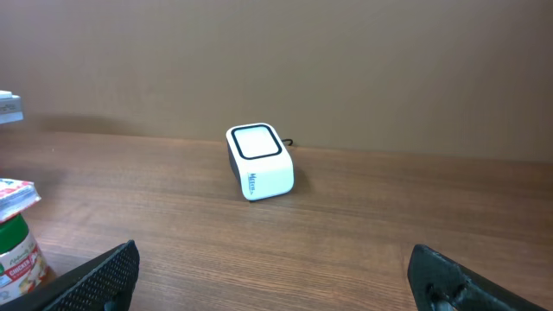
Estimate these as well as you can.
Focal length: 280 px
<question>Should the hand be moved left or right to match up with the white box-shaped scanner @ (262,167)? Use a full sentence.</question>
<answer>Aligning the TCP with the white box-shaped scanner @ (262,167) requires a shift to the left.</answer>
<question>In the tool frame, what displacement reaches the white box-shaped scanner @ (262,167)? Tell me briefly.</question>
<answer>Shift 0.8 in left, 5.0 in down and 12.5 in forward.</answer>
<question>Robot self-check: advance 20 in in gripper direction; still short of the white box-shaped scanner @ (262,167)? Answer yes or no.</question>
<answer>no</answer>
